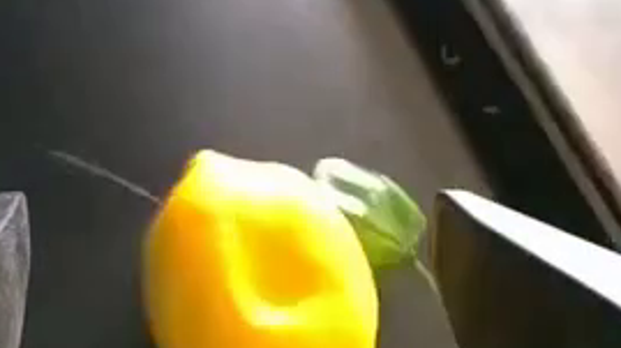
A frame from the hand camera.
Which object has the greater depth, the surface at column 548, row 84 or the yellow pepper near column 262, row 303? The surface at column 548, row 84
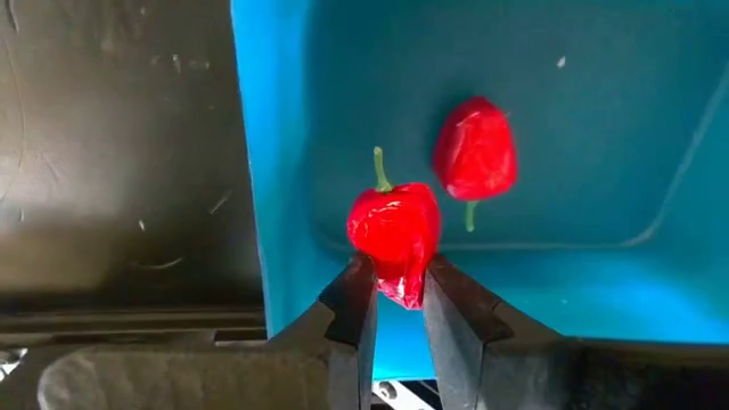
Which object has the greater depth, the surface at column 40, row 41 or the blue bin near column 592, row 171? The blue bin near column 592, row 171
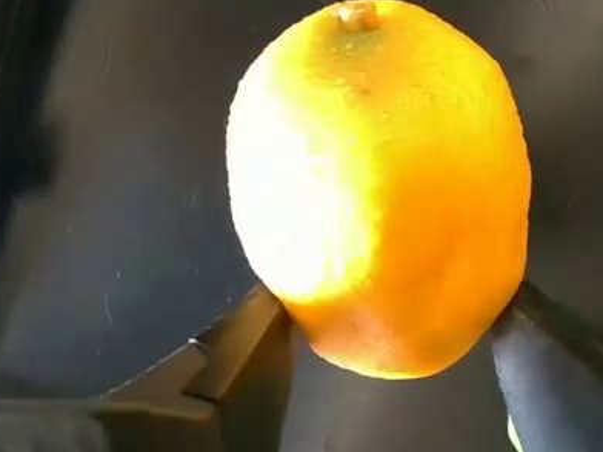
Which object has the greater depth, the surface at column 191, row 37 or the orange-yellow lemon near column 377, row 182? The surface at column 191, row 37
